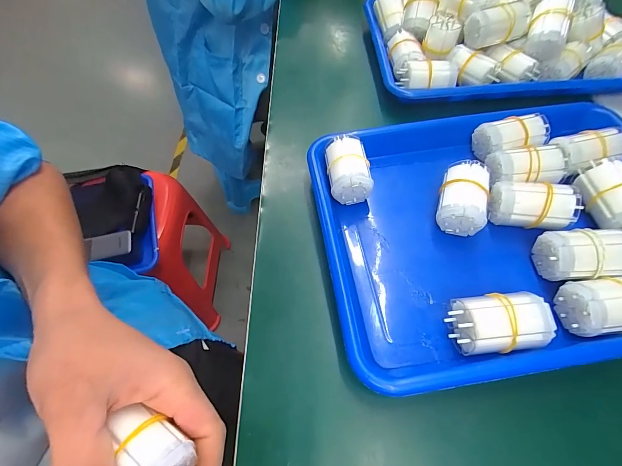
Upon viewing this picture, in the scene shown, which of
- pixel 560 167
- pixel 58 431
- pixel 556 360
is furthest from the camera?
pixel 560 167

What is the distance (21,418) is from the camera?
229mm

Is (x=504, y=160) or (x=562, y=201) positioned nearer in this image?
(x=562, y=201)

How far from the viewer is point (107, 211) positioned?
0.716 metres

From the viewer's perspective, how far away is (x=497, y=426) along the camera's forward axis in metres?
0.225

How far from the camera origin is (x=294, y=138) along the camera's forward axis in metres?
0.974

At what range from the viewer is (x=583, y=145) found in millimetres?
305

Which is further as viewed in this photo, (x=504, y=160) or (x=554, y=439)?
(x=504, y=160)

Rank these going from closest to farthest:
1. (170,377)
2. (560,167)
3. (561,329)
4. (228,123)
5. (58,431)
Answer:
(58,431) < (170,377) < (561,329) < (560,167) < (228,123)

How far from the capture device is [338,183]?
297mm

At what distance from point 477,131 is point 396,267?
176mm

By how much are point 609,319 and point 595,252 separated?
0.160 feet

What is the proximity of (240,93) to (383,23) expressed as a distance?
40.3cm

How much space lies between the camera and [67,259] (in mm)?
250

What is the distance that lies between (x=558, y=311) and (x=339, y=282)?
0.171 meters

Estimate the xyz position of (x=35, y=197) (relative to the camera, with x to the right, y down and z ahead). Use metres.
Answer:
(-0.247, -0.031, 0.295)

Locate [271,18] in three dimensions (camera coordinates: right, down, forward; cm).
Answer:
(-8.2, -44.4, 68.2)

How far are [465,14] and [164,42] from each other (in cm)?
66.9

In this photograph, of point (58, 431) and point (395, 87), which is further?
point (395, 87)

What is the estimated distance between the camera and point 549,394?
0.766ft

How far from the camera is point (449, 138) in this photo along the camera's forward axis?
1.155 feet

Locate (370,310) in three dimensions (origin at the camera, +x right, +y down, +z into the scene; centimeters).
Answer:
(4.8, 6.3, 26.7)

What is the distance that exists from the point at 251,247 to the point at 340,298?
92.6 cm
